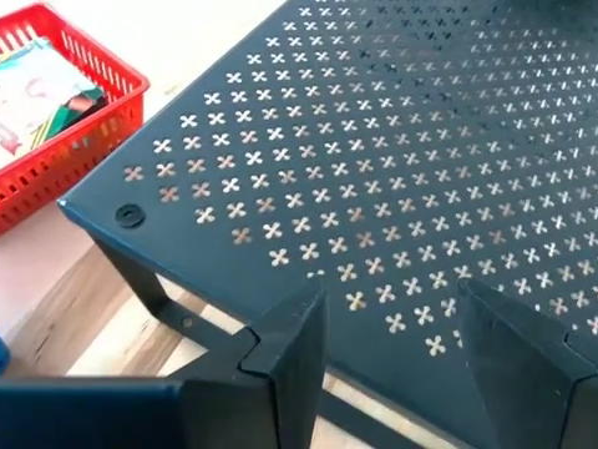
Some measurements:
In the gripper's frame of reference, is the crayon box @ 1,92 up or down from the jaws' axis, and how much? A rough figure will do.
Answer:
up: 5 cm
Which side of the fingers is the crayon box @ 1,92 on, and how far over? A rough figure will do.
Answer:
left: 24 cm
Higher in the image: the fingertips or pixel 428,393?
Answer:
the fingertips
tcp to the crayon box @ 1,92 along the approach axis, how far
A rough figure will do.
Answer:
approx. 17 cm
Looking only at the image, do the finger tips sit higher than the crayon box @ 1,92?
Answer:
no
